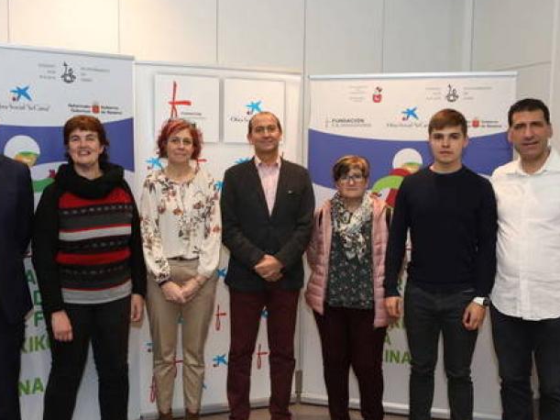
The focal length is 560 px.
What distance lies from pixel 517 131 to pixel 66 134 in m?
2.02

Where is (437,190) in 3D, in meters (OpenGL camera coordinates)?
(0.70, 0.09, -2.54)

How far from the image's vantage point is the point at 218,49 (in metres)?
3.83

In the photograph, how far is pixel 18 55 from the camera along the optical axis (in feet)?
8.71

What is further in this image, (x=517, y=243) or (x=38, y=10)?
(x=38, y=10)

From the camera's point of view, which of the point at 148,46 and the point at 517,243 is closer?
the point at 517,243

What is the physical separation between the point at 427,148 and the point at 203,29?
1.69m

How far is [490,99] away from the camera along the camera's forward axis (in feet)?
10.7

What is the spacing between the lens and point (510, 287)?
8.19ft

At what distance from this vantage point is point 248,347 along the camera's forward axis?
2904mm

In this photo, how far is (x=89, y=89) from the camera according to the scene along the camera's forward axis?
9.32 ft

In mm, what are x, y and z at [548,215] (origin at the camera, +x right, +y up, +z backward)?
(1141, -26, -2426)

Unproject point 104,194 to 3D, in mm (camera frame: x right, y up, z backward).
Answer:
(-786, 67, -2488)

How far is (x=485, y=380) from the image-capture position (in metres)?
3.36

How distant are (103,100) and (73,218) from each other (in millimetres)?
754

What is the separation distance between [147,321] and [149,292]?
508 millimetres

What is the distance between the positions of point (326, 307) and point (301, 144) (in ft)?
4.36

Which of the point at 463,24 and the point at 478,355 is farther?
the point at 463,24

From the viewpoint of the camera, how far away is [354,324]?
2.83 meters

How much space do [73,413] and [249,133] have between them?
1723 millimetres

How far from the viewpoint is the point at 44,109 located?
107 inches

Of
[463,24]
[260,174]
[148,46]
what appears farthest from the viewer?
[463,24]

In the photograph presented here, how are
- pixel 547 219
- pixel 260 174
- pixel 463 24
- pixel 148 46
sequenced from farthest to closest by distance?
pixel 463 24, pixel 148 46, pixel 260 174, pixel 547 219
